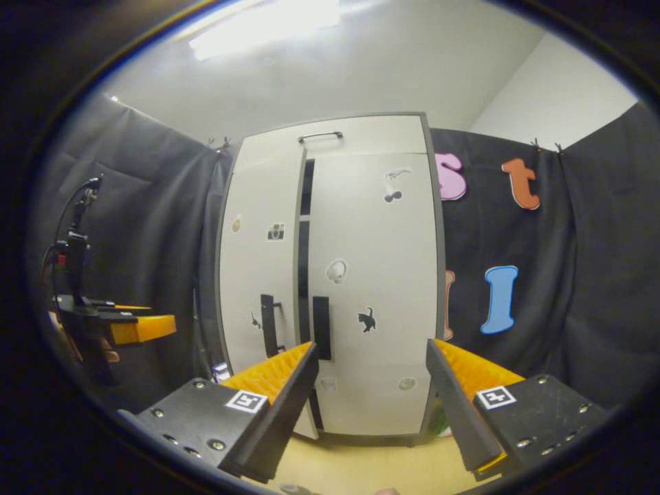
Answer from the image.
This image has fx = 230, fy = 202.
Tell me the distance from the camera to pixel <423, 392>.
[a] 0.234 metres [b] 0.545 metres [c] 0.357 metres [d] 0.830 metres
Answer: c
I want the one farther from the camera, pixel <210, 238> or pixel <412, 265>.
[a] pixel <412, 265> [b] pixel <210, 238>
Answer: b
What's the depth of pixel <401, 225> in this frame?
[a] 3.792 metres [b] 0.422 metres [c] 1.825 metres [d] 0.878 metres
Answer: b
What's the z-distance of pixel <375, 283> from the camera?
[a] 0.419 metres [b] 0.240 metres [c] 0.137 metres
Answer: a
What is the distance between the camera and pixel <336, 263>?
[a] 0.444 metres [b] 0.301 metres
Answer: a
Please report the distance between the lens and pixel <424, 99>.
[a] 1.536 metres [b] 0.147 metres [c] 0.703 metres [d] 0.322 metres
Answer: a
